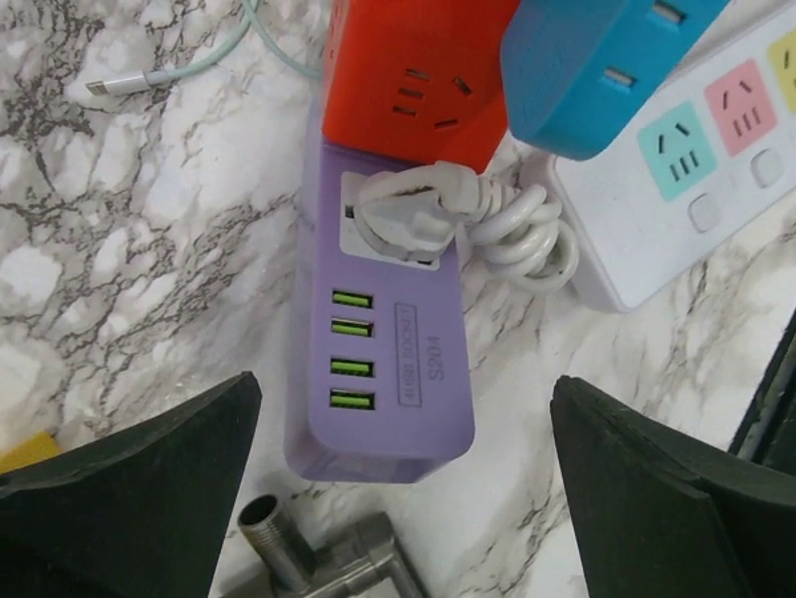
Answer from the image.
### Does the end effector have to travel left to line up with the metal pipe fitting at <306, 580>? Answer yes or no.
yes

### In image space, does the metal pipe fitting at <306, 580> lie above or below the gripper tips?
below

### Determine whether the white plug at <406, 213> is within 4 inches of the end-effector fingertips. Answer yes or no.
yes

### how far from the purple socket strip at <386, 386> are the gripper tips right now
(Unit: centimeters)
roughly 0.8 centimeters

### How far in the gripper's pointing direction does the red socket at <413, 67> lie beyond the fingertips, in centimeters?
roughly 6.4 centimeters

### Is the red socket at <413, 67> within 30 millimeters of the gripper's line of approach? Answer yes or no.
no

